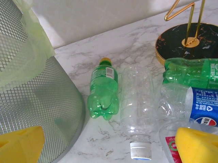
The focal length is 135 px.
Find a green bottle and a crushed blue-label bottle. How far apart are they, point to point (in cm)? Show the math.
Green bottle: at (103, 91), depth ≈ 25.7 cm
Crushed blue-label bottle: at (201, 105), depth ≈ 18.7 cm
Offset across the image ≈ 14.1 cm
Depth offset = 25.7 − 18.7 = 7.0 cm
Distance = √(offset across the image² + depth offset²) = √(14.1² + 7.0²) = 15.7 cm
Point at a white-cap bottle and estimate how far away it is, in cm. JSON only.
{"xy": [137, 108], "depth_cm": 22.0}
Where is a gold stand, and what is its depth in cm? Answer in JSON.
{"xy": [184, 44], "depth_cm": 30.7}
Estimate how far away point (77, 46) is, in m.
0.48
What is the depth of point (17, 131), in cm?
8.1
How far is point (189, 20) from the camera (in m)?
0.26
